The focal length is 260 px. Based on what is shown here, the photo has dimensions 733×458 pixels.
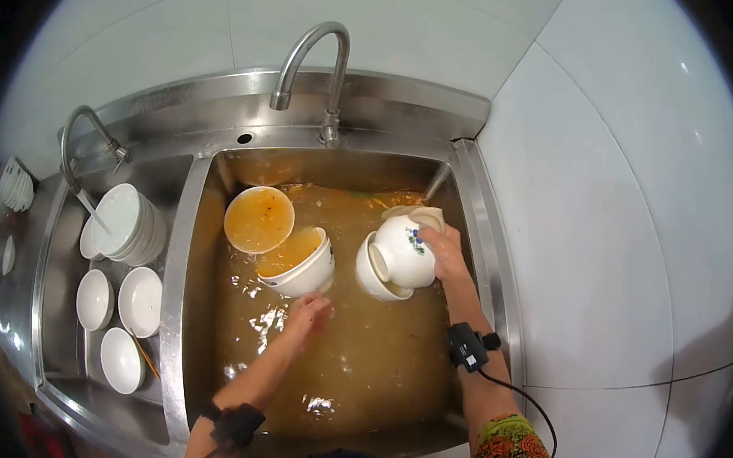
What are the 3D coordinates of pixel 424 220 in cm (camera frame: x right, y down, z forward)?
(10.5, -1.6, 45.7)

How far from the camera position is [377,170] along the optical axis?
604 mm

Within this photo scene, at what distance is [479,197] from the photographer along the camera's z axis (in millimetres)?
496

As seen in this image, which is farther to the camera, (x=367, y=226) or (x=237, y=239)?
(x=367, y=226)

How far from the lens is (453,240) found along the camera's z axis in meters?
0.43

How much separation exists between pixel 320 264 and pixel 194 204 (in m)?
0.27

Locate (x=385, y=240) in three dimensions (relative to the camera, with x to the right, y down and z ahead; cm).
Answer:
(3.6, 2.3, 50.0)

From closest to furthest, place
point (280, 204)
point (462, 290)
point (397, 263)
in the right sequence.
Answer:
point (462, 290)
point (397, 263)
point (280, 204)

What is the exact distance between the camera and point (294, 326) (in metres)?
0.38

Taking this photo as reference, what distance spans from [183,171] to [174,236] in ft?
0.47

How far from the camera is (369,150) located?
547 mm

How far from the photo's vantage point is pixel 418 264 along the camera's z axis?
1.578 ft

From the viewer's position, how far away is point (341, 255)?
56.6 cm

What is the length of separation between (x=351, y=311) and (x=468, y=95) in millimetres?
553

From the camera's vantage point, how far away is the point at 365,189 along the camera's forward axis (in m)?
0.63

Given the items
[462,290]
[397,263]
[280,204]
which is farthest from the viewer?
[280,204]

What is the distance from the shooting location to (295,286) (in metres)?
0.47

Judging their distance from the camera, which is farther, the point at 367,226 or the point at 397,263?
the point at 367,226

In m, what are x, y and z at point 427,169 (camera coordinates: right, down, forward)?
(0.151, -0.149, 0.617)

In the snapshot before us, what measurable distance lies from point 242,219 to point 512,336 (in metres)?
0.61

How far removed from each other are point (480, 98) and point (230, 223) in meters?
0.64

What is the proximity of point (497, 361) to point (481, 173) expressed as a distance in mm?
390
